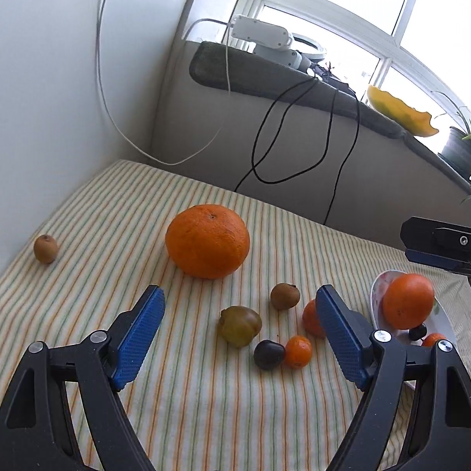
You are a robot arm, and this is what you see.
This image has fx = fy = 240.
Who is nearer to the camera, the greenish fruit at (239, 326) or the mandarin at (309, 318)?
The greenish fruit.
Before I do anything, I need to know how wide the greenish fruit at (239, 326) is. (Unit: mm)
32 mm.
